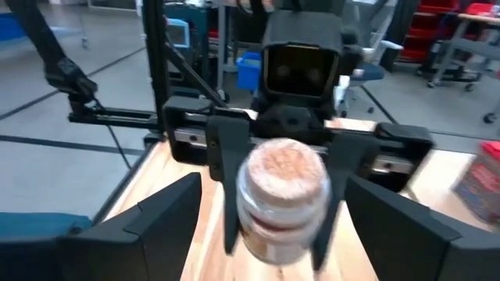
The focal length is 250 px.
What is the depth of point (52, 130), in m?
2.09
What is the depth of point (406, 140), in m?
0.15
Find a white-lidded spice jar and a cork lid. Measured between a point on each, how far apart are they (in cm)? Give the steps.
White-lidded spice jar: at (283, 195), depth ≈ 9.3 cm
Cork lid: at (287, 171), depth ≈ 10.0 cm
Difference across the image ≈ 0.8 cm
Depth difference = 10.0 - 9.3 = 0.7 cm
Straight-line distance = sqrt(difference across the image^2 + depth difference^2) = sqrt(0.8^2 + 0.7^2) = 1.1 cm
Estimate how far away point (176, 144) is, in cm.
19.6
